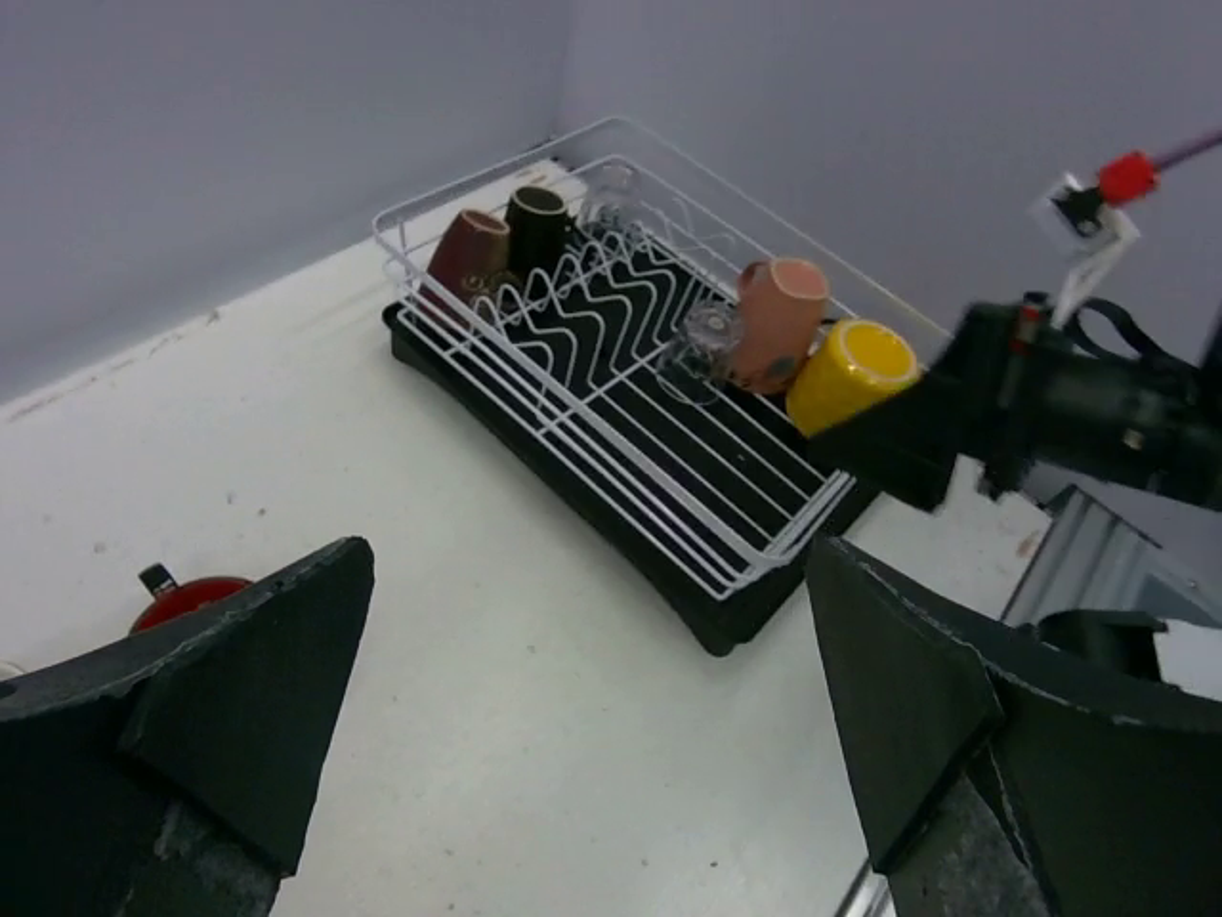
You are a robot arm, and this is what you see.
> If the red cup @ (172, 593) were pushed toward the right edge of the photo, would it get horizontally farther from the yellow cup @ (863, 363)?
no
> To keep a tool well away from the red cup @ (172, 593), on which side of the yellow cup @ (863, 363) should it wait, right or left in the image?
right
